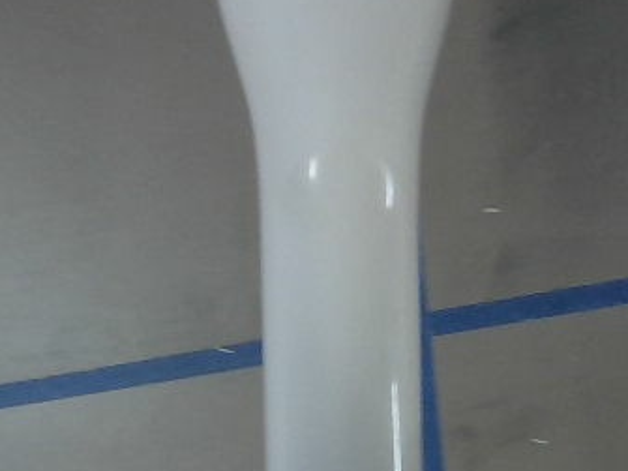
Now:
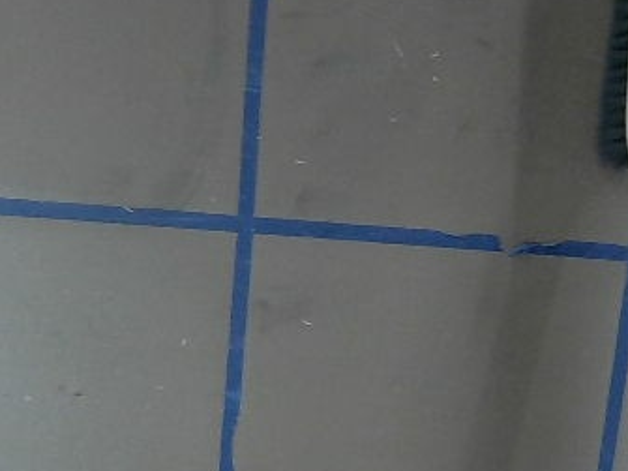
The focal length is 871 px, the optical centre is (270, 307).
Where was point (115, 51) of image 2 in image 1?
[134, 111]
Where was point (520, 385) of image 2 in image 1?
out of view
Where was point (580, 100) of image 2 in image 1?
out of view
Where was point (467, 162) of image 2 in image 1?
out of view
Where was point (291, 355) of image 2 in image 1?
out of view
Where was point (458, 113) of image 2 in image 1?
out of view
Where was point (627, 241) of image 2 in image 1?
out of view
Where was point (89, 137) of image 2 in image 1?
[132, 260]
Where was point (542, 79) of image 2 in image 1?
out of view
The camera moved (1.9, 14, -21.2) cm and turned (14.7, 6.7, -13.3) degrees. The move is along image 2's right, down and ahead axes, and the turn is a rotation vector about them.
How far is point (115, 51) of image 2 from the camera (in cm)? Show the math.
In image 1: (134, 111)
Lens distortion: small
Without the rotation = (134, 111) rotated by (-14.7, -6.7, 13.3) degrees = (56, 297)
Disparity in y = 297 - 51 = 246 px
Pixels from centre = 297 - 307 = -10 px
Depth = (focal length * move down - pixels from centre * move ahead) / disparity = (871 * 14 - (-10) * (-21.2)) / 246 = (12194 - 212) / 246 = 11982 / 246 = 48.7 cm
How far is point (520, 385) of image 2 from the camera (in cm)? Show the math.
In image 1: out of view, so can't triangulate
Depth ≈ 53.5 cm
